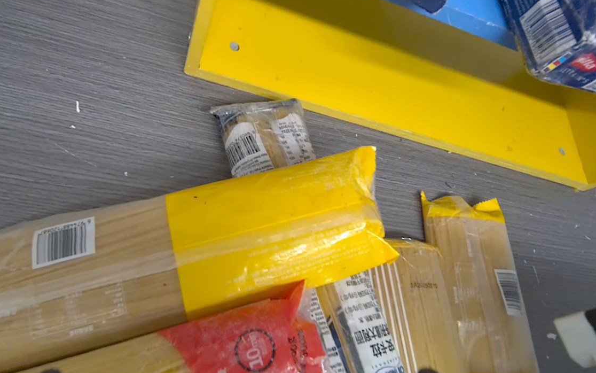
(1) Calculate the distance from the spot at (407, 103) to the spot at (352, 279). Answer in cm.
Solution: About 23.4 cm, straight-line.
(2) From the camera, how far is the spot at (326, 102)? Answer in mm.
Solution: I'd say 374 mm.
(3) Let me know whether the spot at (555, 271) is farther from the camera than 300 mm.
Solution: Yep.
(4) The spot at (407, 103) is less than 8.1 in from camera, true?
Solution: Nope.
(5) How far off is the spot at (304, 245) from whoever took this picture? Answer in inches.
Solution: About 9.0 in.
